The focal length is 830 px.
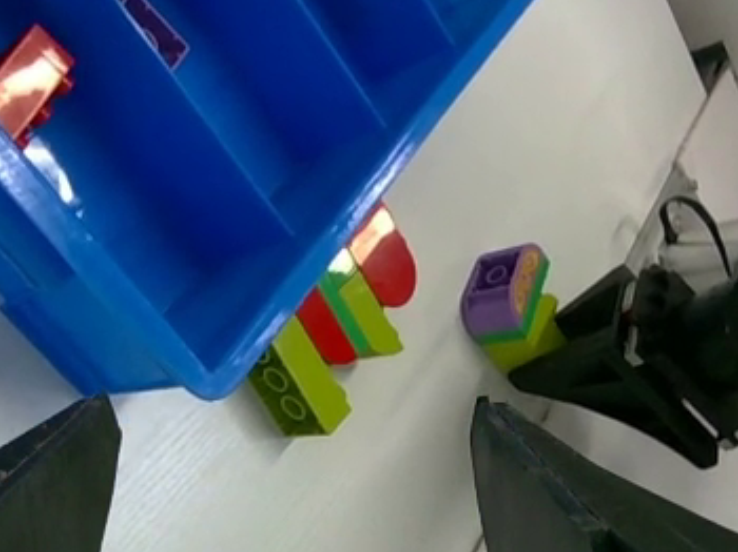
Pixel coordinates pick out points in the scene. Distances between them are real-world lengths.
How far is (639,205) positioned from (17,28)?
0.522 m

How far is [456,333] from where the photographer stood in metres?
0.493

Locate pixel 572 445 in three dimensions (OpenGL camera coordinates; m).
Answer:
(0.136, -0.114, -0.555)

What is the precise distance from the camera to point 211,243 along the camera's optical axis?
1.153 ft

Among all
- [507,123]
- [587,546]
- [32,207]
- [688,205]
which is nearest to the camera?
[587,546]

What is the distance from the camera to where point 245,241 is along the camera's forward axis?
0.341 m

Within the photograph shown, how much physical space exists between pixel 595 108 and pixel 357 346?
1.222ft

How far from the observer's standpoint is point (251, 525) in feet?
1.194

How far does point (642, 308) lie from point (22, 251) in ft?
1.067

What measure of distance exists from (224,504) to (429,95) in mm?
203

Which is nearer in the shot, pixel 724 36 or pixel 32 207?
pixel 32 207

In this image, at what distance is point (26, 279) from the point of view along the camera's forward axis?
27.4cm

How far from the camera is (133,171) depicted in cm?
34.2

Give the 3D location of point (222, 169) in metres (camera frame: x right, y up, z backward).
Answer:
(-0.057, 0.041, -0.322)

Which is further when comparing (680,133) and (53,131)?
(680,133)

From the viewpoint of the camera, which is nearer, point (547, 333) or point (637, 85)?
point (547, 333)

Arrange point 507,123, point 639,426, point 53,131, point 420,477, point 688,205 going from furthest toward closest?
point 688,205
point 507,123
point 639,426
point 420,477
point 53,131

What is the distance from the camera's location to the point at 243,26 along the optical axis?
37.9 centimetres

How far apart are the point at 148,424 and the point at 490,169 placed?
0.302 meters

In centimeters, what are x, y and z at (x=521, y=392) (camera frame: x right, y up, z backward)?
(9.7, -7.5, -53.0)

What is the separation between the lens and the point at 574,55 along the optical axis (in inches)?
25.99

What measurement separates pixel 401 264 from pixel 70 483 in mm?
307

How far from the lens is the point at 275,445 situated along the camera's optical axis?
382 millimetres
